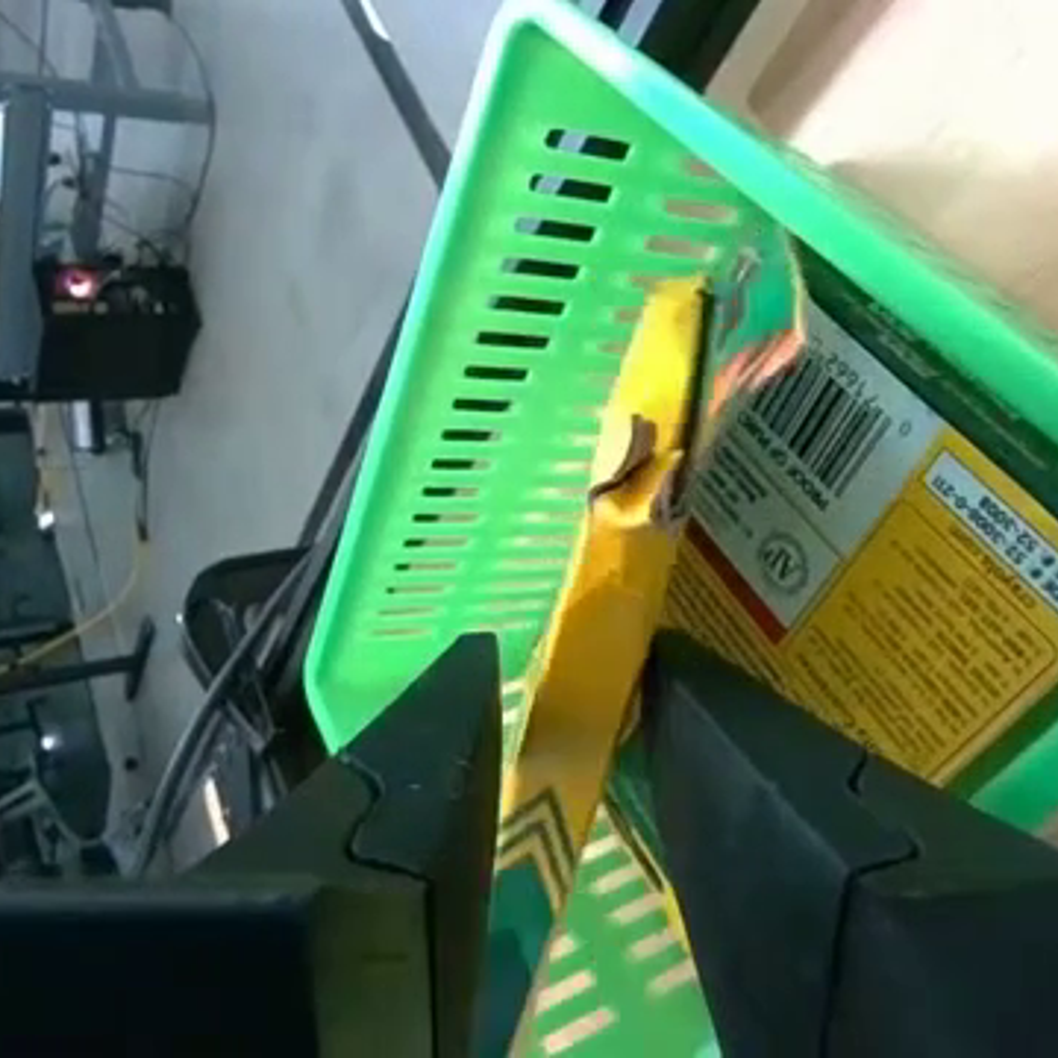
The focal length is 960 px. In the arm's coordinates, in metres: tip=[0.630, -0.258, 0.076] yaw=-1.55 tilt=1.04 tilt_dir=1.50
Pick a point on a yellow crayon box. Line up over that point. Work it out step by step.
Yellow crayon box: at (598, 636)
Spot straight below the gripper: (590, 684)
Gap right in the picture: about 0.002 m
Gap up in the picture: about 0.007 m
Picture right, in the arm's axes = (cos(yaw), sin(yaw)) = (cos(-1.55), sin(-1.55)) = (0.021, -1.000)
Picture up, in the arm's axes = (-sin(yaw), cos(yaw)) = (1.000, 0.021)
Move = gap right * picture right + gap up * picture up = 0.002 * (0.021, -1.000) + 0.007 * (1.000, 0.021) = (0.007, -0.002) m
Goal = tip + move = (0.630, -0.258) + (0.007, -0.002) = (0.637, -0.260) m
Length of the move = sqrt(0.007^2 + (-0.002)^2) = 0.007 m
Lined up before the move (within 0.02 m)? 0.007 < 0.02, so yes
